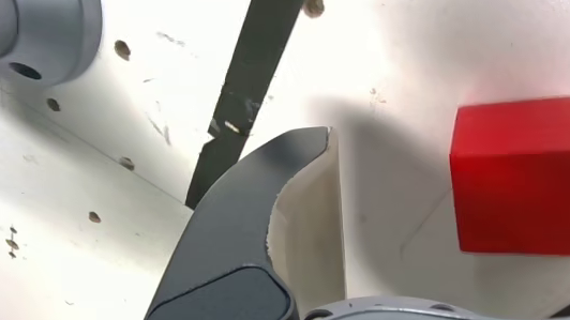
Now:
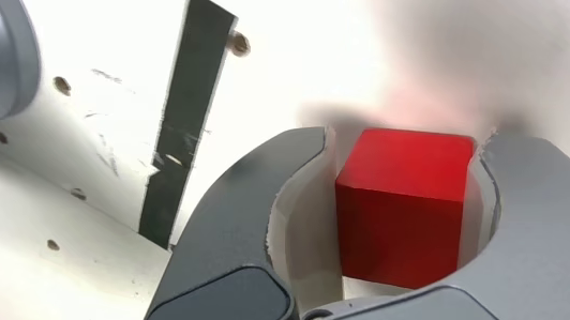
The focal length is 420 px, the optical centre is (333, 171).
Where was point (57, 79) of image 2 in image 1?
[118, 43]
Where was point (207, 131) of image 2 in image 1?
[269, 96]
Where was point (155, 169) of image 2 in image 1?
[210, 137]
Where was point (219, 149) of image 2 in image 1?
[280, 115]
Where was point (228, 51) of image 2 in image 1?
[301, 13]
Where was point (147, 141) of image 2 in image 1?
[206, 108]
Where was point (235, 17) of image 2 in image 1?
out of view
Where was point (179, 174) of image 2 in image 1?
[235, 143]
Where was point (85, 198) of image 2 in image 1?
[133, 168]
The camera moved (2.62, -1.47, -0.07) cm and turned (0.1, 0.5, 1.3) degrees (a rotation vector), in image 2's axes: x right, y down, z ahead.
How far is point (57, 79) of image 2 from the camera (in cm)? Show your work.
In image 1: (118, 43)
Lens distortion: small
With the camera's turn undone = (118, 43) rotated by (-0.1, -0.5, -1.3) degrees = (111, 48)
Disparity in x = 111 - 57 = 54 px
Pixels from centre = 111 - 333 = -222 px
Depth = (focal length × move right - pixels from centre × move ahead) / disparity = (420 × 2.62 - (-222) × (-0.07)) / 54 = (1100.4 - 15.54) / 54 = 1084.86 / 54 = 20.1 cm
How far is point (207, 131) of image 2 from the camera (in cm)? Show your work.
In image 1: (269, 96)
Lens distortion: small
With the camera's turn undone = (269, 96) rotated by (-0.1, -0.5, -1.3) degrees = (264, 98)
Disparity in x = 264 - 207 = 57 px
Pixels from centre = 264 - 333 = -69 px
Depth = (focal length × move right - pixels from centre × move ahead) / disparity = (420 × 2.62 - (-69) × (-0.07)) / 57 = (1100.4 - 4.83) / 57 = 1095.57 / 57 = 19.2 cm
